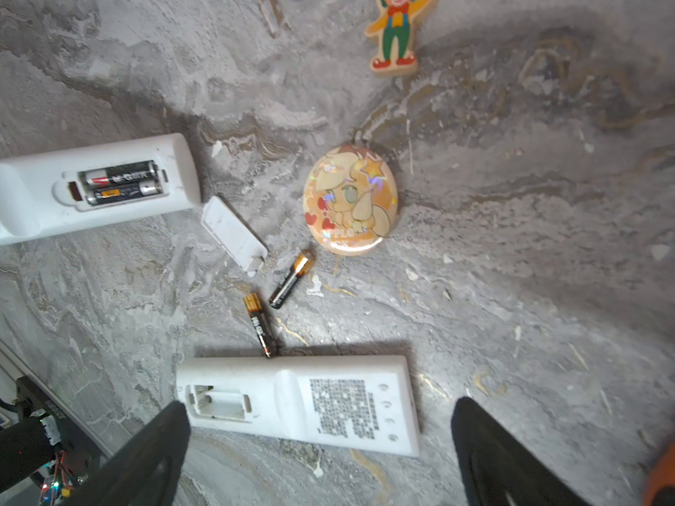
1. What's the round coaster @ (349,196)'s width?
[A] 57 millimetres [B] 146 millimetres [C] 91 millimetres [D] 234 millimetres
A
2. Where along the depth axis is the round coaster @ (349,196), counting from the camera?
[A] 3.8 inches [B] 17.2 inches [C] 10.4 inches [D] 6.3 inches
D
